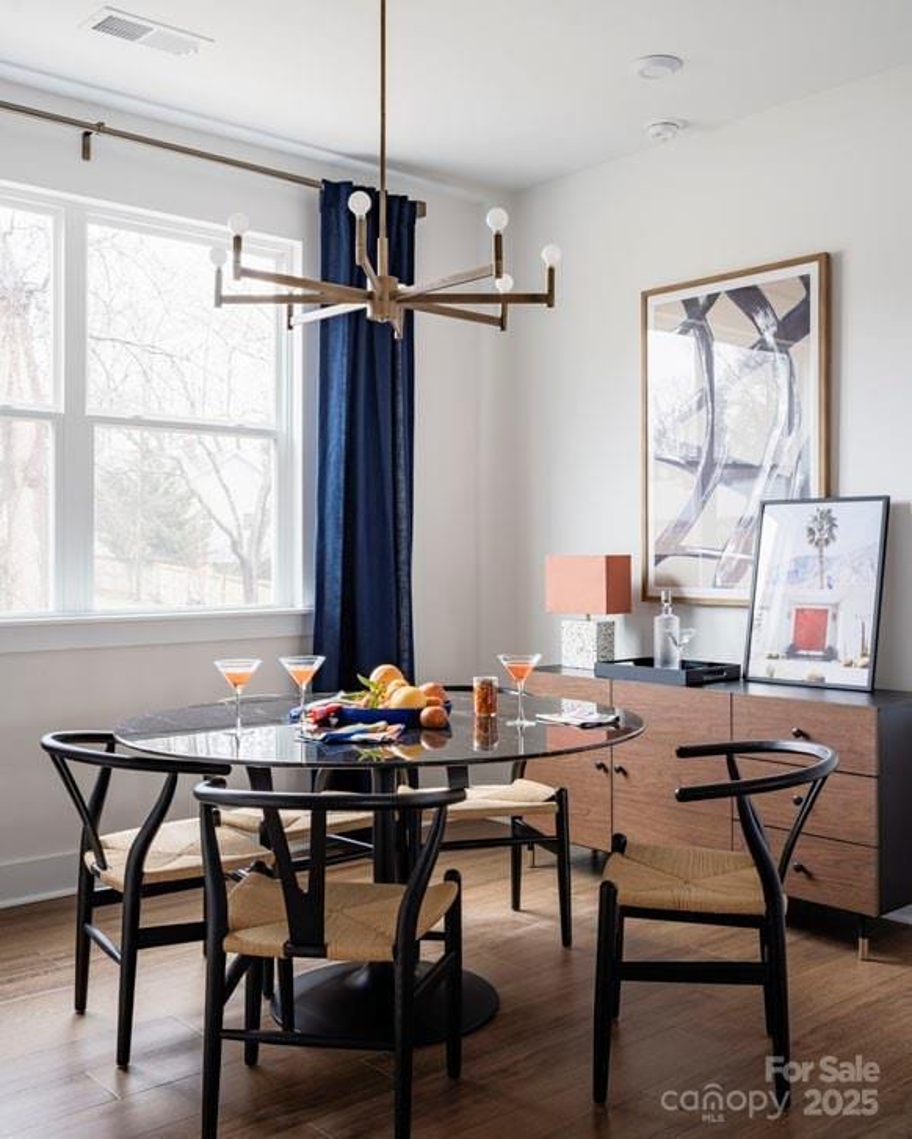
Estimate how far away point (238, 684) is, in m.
2.869
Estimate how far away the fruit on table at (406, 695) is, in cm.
300.2
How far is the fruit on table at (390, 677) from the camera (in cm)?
313.5
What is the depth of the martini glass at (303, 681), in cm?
299.2
